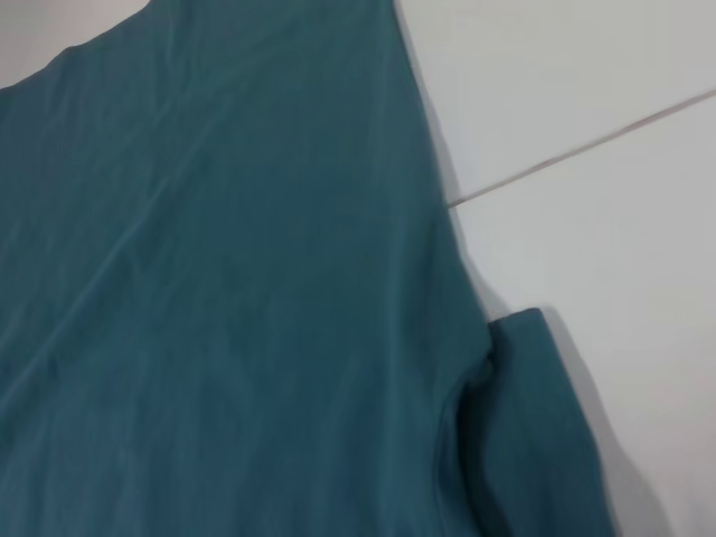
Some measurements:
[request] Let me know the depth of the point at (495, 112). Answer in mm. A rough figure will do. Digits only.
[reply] 330
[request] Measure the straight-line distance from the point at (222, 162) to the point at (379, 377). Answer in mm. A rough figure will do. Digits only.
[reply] 189
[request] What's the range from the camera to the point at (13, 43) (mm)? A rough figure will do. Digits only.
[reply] 644
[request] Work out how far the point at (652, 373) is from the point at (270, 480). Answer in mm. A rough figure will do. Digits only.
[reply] 148
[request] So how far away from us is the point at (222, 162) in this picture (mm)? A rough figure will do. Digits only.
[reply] 399
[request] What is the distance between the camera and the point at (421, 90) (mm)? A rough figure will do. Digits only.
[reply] 363
